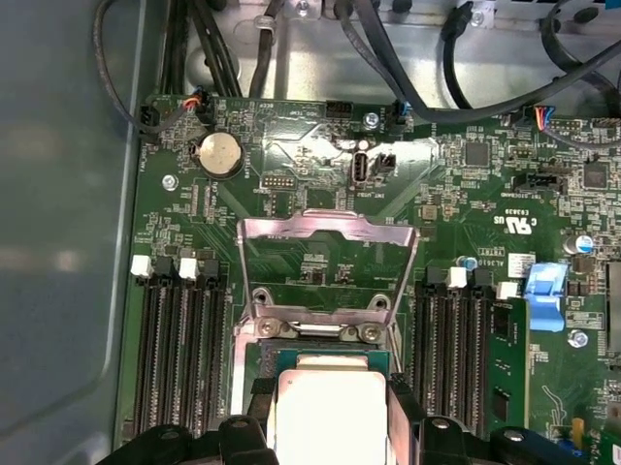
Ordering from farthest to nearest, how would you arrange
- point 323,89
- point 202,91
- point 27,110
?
point 323,89 > point 202,91 > point 27,110

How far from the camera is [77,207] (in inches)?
5.55

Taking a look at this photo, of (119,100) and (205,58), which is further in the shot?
(205,58)

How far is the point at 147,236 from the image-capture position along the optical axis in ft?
0.592

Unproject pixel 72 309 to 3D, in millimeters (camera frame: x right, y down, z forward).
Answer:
(-88, 27, 142)

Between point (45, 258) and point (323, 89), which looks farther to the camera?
point (323, 89)

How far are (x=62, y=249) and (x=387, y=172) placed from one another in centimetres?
13.8

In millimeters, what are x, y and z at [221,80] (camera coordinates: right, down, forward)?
(-45, -80, 198)

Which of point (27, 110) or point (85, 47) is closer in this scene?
point (27, 110)

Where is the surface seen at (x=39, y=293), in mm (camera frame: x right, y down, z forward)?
(-87, 18, 123)

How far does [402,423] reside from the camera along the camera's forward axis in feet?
0.403

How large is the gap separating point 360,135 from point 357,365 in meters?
0.106

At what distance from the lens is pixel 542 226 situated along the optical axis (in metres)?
0.182

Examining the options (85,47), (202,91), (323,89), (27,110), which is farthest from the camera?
(323,89)

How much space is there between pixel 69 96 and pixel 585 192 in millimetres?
224

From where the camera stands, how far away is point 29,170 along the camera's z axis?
0.376 feet

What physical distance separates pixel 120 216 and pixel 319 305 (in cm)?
9.9

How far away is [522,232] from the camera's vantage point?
0.596 feet

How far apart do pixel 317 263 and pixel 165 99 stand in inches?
4.27

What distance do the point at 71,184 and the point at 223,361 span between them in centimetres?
9.6

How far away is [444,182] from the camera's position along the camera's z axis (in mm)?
184

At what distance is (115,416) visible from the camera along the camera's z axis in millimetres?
173

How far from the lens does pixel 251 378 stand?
173 millimetres
